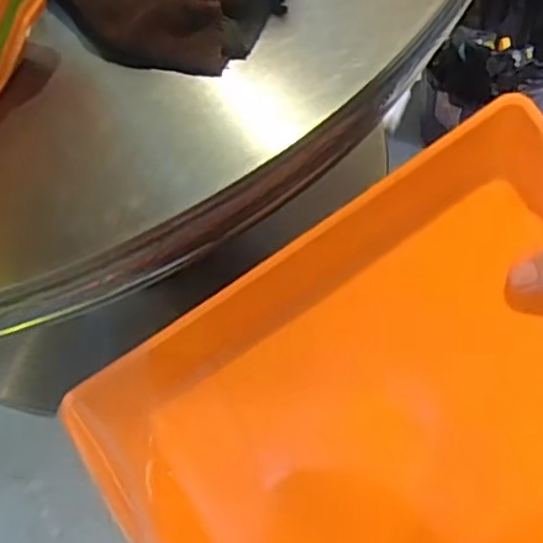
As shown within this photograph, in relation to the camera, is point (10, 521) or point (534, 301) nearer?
point (534, 301)

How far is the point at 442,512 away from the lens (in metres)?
0.359

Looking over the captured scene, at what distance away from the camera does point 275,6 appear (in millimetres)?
401

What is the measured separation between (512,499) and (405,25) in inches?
10.41

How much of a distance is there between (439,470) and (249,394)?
0.362 ft

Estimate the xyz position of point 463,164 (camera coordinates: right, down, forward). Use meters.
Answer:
(0.100, -0.056, 0.354)

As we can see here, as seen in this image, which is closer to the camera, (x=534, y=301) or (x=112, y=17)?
(x=534, y=301)

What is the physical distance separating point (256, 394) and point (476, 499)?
130 millimetres

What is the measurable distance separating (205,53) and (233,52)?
0.052 ft

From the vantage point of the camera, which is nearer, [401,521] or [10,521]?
[401,521]

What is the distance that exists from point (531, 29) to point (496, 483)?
97.0 centimetres

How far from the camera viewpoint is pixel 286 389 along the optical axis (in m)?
0.390

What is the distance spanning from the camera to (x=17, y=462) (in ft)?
3.487

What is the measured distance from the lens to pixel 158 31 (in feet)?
1.250

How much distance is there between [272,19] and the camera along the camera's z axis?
0.402m

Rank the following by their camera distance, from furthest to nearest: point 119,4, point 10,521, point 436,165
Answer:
1. point 10,521
2. point 119,4
3. point 436,165

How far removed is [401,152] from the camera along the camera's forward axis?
120.2 centimetres

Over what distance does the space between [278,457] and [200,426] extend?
0.152 feet

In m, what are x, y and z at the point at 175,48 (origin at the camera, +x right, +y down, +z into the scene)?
(-0.051, -0.121, 0.382)

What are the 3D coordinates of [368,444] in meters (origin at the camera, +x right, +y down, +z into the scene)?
(0.053, 0.093, 0.377)

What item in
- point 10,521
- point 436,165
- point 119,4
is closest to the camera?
point 436,165

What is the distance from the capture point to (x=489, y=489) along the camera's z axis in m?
0.355

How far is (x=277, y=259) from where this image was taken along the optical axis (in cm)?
36.0
